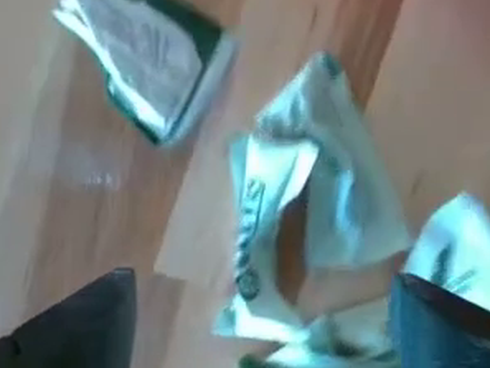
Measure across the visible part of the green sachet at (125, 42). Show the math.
True size ≈ 4.5 cm
Opposite edges: (62, 0), (210, 99)
Size in pixels = sqrt((210 - 62)^2 + (99 - 0)^2) = 178 px
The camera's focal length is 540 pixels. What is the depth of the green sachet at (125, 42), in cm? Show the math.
Distance = focal length * true size / size in pixels = 540 * 4.5 / 178 = 13.7 cm
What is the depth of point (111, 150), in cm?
14.6
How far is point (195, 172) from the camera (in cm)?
15.0
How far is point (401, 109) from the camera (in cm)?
15.9
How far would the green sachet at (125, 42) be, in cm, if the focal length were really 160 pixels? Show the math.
Distance = focal length * true size / size in pixels = 160 * 4.5 / 178 = 4.0 cm
